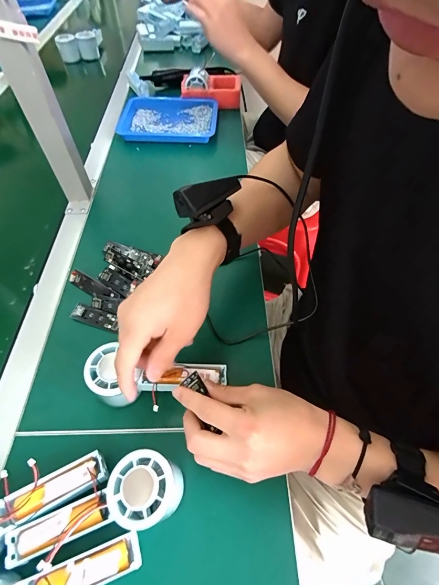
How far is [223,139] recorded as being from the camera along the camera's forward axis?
0.68 metres

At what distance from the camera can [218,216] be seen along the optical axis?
0.31 meters

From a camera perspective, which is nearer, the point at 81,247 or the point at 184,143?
the point at 81,247

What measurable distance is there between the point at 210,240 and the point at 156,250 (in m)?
0.34

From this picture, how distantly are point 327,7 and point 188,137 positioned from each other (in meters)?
0.33

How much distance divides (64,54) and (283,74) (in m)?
0.78

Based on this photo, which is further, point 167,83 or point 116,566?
point 167,83

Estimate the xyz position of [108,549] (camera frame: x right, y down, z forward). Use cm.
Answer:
(-9.6, 22.1, 26.3)

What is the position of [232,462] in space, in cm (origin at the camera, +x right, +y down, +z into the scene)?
(1.2, 14.7, 26.3)

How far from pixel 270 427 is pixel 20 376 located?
31.9 cm

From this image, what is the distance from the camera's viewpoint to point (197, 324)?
0.29 metres

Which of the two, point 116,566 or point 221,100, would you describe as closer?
point 116,566

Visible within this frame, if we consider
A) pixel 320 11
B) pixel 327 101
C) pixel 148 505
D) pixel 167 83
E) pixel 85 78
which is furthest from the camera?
pixel 85 78

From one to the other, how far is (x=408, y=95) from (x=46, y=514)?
38.6cm

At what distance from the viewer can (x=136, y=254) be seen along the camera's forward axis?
48.0 centimetres

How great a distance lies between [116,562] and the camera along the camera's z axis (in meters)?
0.26

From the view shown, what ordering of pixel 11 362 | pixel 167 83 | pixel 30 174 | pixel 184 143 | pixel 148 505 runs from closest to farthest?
pixel 148 505, pixel 11 362, pixel 184 143, pixel 167 83, pixel 30 174

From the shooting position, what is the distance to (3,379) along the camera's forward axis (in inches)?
14.82

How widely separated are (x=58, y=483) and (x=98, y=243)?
0.37 metres

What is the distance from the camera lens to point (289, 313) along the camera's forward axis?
0.57 m

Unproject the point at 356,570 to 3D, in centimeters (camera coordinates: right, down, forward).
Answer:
(20.4, 41.2, 45.2)

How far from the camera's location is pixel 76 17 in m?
1.55

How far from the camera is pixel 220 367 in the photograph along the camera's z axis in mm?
353
